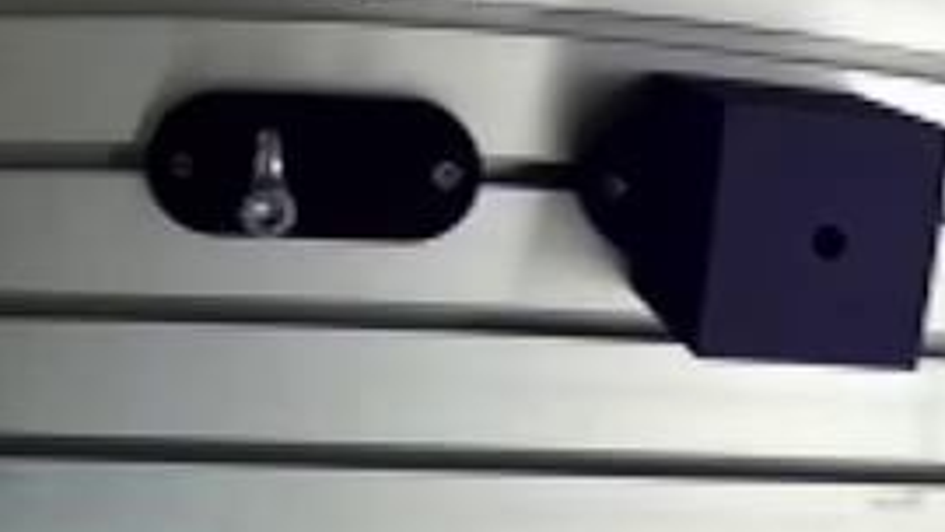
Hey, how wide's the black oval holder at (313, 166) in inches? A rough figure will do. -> Close to 2 in.
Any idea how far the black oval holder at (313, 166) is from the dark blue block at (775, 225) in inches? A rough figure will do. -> I'd say 6 in.
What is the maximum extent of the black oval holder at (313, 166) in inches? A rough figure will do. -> My estimate is 4 in.
